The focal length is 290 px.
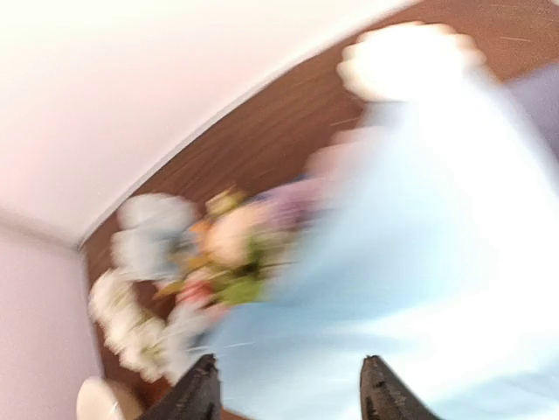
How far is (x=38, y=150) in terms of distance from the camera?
32.9cm

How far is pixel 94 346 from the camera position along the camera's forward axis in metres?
0.417

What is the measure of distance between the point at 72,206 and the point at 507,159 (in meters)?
0.647

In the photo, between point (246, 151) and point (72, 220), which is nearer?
point (246, 151)

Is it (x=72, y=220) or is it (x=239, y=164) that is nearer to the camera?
(x=239, y=164)

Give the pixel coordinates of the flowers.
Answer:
(219,254)

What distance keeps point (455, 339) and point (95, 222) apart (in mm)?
587

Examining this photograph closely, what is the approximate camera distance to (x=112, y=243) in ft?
1.428

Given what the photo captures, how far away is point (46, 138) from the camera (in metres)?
0.324

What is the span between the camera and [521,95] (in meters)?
0.242

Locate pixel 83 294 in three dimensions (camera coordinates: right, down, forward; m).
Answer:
(-0.393, 0.146, 0.462)

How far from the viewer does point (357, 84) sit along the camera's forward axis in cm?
31.1

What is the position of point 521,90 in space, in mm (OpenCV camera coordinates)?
(272, -149, 244)

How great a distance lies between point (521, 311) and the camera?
0.621 ft

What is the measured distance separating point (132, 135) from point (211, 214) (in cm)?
19.6

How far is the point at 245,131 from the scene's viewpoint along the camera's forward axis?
38.0 centimetres

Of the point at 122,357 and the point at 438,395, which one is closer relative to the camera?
the point at 438,395

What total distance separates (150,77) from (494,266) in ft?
1.496

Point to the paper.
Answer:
(402,263)
